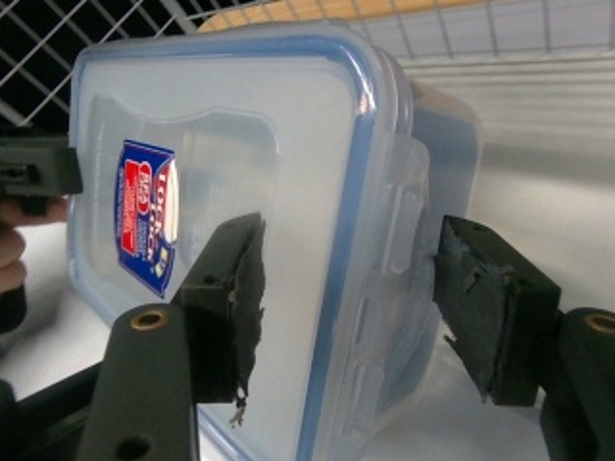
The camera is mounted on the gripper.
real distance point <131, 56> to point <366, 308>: 0.155 meters.
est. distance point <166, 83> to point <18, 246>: 0.195 meters.
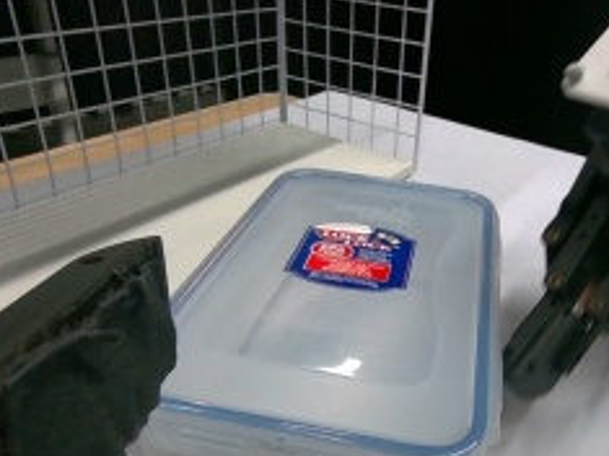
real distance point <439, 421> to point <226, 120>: 0.509 meters.
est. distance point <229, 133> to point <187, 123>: 0.062 meters.
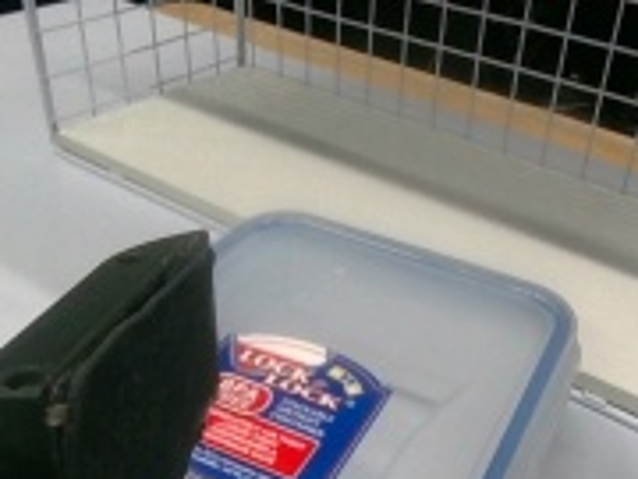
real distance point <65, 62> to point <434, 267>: 0.431 meters.
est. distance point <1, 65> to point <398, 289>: 0.446 meters.
